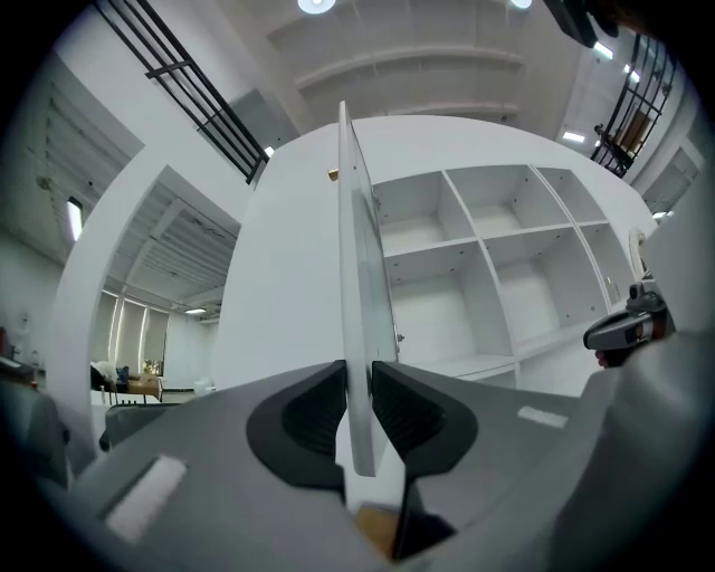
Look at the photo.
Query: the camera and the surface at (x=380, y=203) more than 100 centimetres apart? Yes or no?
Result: no
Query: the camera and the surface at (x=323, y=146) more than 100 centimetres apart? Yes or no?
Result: yes
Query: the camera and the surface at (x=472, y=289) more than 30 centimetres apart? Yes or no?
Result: yes
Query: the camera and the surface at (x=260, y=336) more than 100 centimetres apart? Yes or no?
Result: no
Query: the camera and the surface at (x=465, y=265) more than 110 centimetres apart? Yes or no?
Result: no
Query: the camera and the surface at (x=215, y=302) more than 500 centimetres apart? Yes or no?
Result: no
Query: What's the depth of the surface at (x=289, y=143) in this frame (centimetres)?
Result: about 157.6 centimetres
